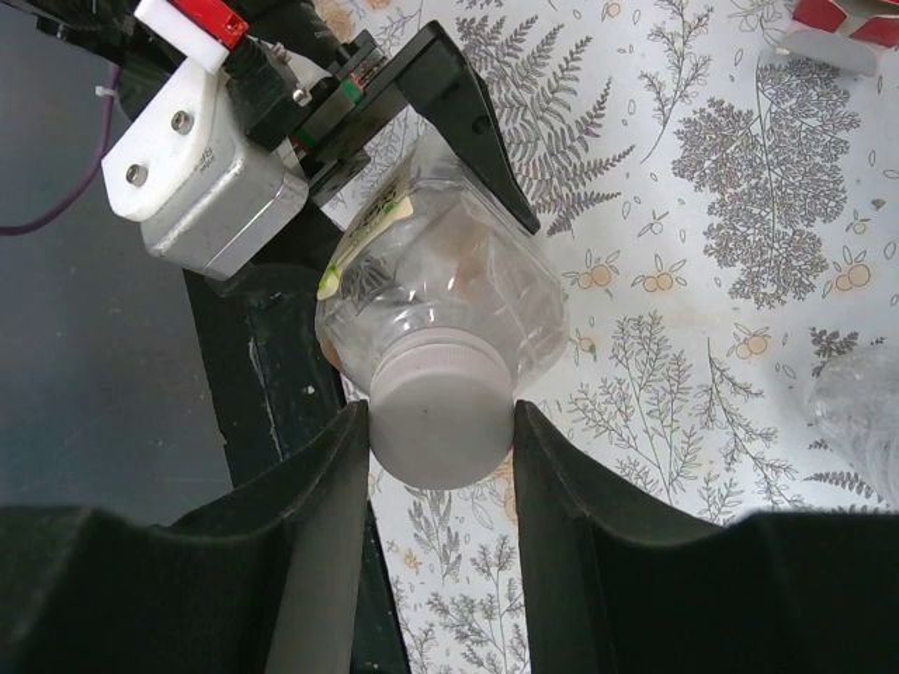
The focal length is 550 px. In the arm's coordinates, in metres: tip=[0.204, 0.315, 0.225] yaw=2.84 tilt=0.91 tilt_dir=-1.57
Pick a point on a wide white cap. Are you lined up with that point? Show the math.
Wide white cap: at (437, 452)
Spot straight below the gripper: (444, 414)
Gap right in the picture ≈ 0.001 m
Gap up in the picture ≈ -0.009 m
Picture right, in the arm's axes = (cos(yaw), sin(yaw)) = (cos(2.84), sin(2.84)) = (-0.955, 0.297)
Picture up, in the arm's axes = (-sin(yaw), cos(yaw)) = (-0.297, -0.955)
Move = gap right · picture right + gap up · picture up = 0.001 · (-0.955, 0.297) + (-0.009) · (-0.297, -0.955) = (0.002, 0.009) m
Target = tip + move = (0.204, 0.315) + (0.002, 0.009) = (0.206, 0.324) m
Length of the move = √(0.002² + 0.009²) = 0.009 m
Lined up (within 0.02 m)? 0.009 < 0.02, so yes
